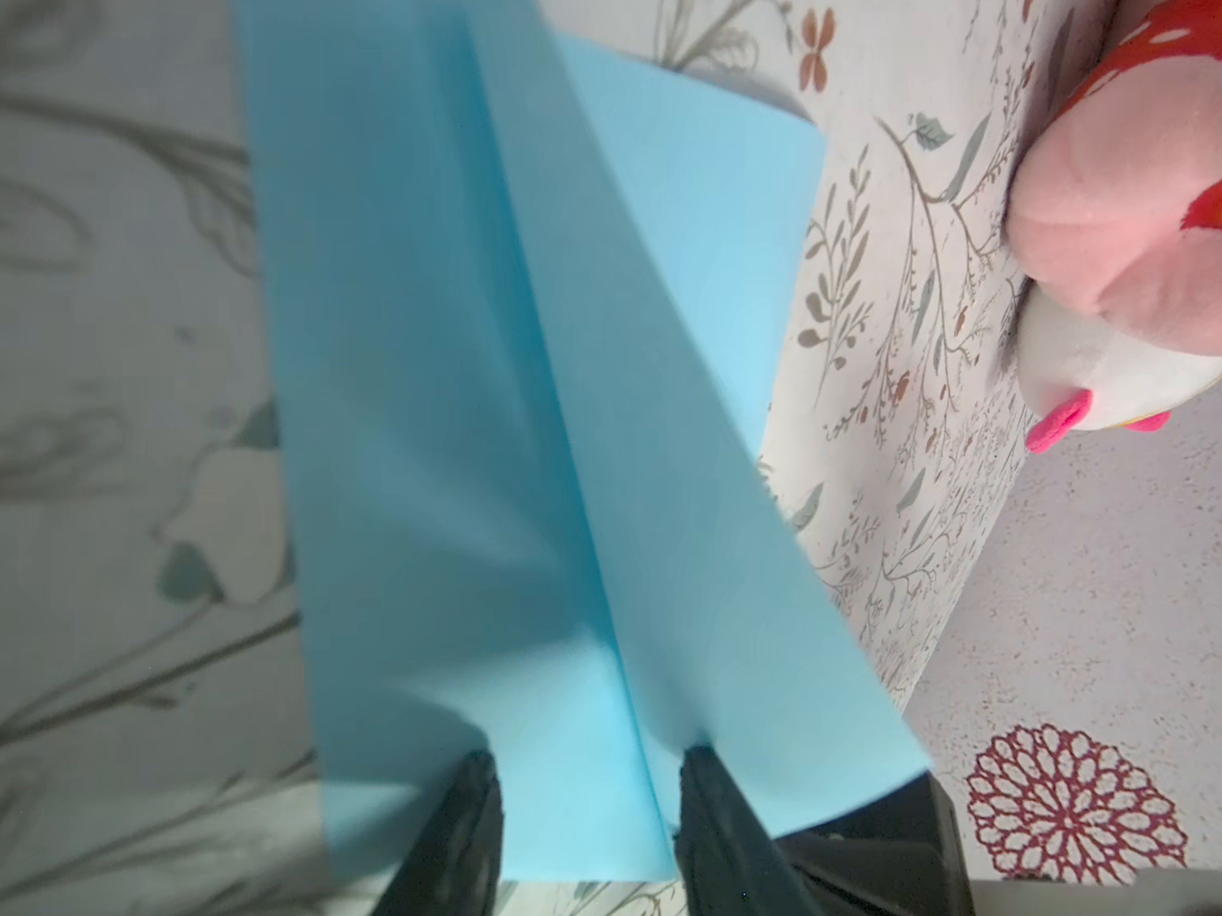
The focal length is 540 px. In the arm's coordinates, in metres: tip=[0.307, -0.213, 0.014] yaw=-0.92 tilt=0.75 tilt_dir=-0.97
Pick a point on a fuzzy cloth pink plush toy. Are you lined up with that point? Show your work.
Fuzzy cloth pink plush toy: pixel (1163, 200)
Spot straight below the gripper: (541, 729)
Error right in the image ≈ 0.201 m
Error up in the image ≈ 0.078 m
Image right, in the arm's axes = (cos(yaw), sin(yaw)) = (cos(-0.92), sin(-0.92)) = (0.606, -0.796)
Image up, in the arm's axes = (-sin(yaw), cos(yaw)) = (0.796, 0.606)
Move = error right · image right + error up · image up = 0.201 · (0.606, -0.796) + 0.078 · (0.796, 0.606) = (0.184, -0.113) m
Goal = tip + move = (0.307, -0.213) + (0.184, -0.113) = (0.491, -0.326) m
Length of the move = √(0.184² + (-0.113)²) = 0.216 m
Lined up (within 0.02 m)? 0.216 ≥ 0.02, so no
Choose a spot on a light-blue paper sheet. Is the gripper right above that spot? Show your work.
Light-blue paper sheet: pixel (482, 163)
Spot straight below the gripper: (541, 729)
Error right in the image ≈ -0.003 m
Error up in the image ≈ 0.089 m
Image right, in the arm's axes = (cos(yaw), sin(yaw)) = (cos(-0.92), sin(-0.92)) = (0.606, -0.796)
Image up, in the arm's axes = (-sin(yaw), cos(yaw)) = (0.796, 0.606)
Move = error right · image right + error up · image up = -0.003 · (0.606, -0.796) + 0.089 · (0.796, 0.606) = (0.069, 0.056) m
Goal = tip + move = (0.307, -0.213) + (0.069, 0.056) = (0.376, -0.157) m
Length of the move = √(0.069² + 0.056²) = 0.089 m
Lined up (within 0.02 m)? 0.089 ≥ 0.02, so no
